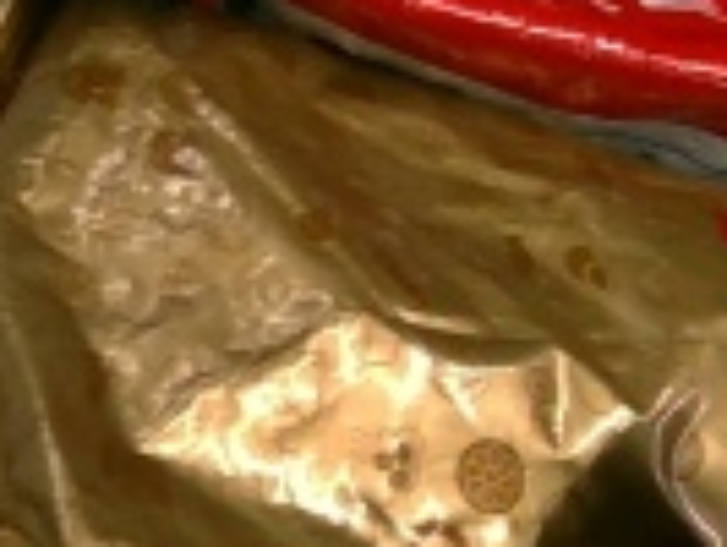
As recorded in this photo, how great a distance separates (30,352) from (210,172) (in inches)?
1.19

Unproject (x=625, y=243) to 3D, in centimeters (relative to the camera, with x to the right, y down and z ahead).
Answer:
(2.5, -0.3, 12.2)

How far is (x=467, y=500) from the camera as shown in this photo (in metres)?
0.091

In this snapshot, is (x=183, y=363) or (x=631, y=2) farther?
(x=631, y=2)

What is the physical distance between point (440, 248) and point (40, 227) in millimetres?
40

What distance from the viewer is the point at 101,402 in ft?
0.294

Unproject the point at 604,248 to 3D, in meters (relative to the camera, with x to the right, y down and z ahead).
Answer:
(0.023, -0.002, 0.120)

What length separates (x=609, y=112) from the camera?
0.138 meters

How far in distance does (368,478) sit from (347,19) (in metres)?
0.052

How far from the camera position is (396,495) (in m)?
0.095

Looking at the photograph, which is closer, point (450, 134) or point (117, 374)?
point (117, 374)

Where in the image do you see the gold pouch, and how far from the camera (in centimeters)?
(308,500), 9.2 centimeters

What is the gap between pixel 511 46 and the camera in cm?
13.2

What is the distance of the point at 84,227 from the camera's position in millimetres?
94

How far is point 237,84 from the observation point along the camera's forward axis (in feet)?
0.374

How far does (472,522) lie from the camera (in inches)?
3.60
